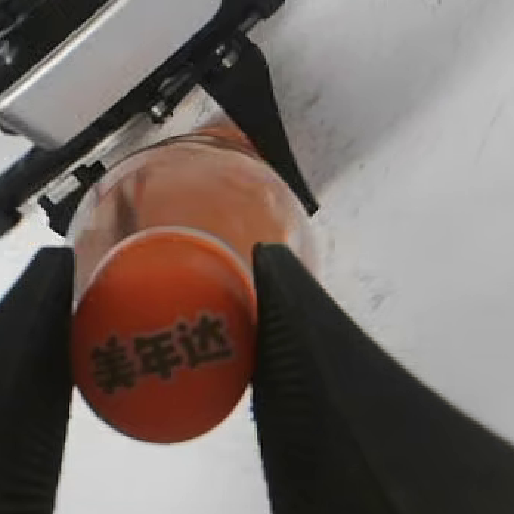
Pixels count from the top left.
### The cap: how wide?
25 mm

